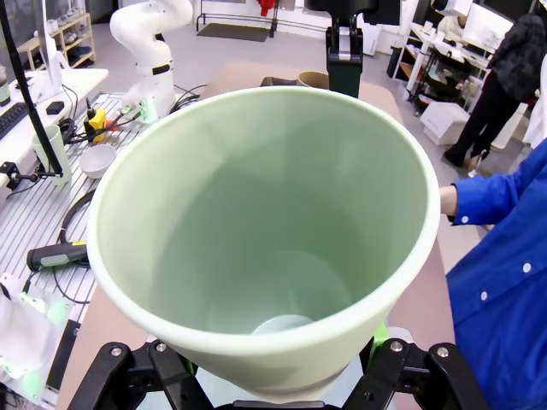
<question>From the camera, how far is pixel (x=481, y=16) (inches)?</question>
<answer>79.1in</answer>
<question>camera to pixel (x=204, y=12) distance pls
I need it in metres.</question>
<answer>3.543m</answer>
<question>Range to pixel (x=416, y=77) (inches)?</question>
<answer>107.5in</answer>
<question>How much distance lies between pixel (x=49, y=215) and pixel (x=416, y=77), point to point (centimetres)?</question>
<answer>320.5cm</answer>
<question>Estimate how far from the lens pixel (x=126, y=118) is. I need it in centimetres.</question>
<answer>87.4cm</answer>
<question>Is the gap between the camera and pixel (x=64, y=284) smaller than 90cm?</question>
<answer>yes</answer>
